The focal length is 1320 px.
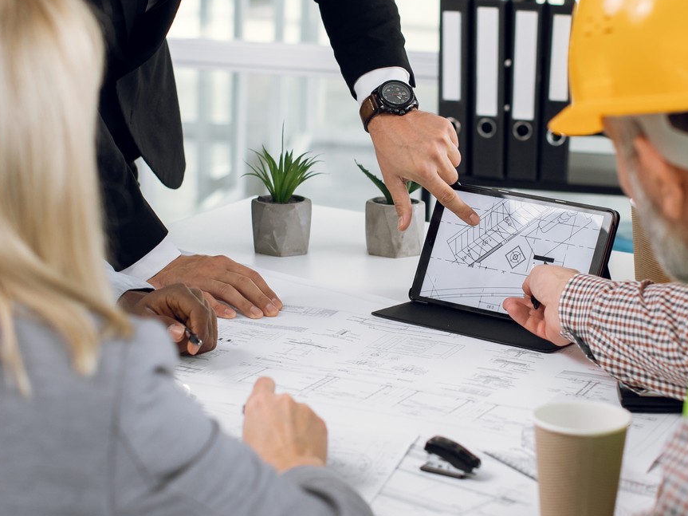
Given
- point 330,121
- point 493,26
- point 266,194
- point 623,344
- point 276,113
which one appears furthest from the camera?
point 330,121

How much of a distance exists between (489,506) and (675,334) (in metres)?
0.37

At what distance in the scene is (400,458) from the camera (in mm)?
1393

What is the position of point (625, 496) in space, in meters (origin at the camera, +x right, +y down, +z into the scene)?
(0.28, 0.23, 1.31)

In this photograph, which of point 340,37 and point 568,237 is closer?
point 568,237

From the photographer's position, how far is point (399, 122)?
2.15 metres

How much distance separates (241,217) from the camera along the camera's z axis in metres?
2.41

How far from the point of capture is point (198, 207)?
4584mm

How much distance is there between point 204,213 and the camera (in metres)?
2.44

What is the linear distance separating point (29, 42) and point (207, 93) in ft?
12.4

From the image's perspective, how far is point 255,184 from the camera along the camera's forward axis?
11.9 feet

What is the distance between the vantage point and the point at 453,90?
9.45 feet

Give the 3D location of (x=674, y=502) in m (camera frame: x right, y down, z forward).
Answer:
(0.25, 0.18, 1.00)

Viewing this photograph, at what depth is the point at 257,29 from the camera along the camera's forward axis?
413 cm

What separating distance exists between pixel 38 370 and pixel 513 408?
2.32 feet

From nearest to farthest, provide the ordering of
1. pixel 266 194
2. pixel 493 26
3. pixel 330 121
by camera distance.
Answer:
pixel 266 194 → pixel 493 26 → pixel 330 121

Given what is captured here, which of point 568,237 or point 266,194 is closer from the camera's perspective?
point 568,237

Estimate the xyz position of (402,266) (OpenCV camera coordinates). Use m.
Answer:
(0.09, 0.01, 2.11)

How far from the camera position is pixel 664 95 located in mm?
1060

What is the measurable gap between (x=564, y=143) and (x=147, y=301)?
4.39 feet

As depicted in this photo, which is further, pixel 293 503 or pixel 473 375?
pixel 473 375

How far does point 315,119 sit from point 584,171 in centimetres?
249

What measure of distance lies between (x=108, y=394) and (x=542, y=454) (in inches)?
16.9
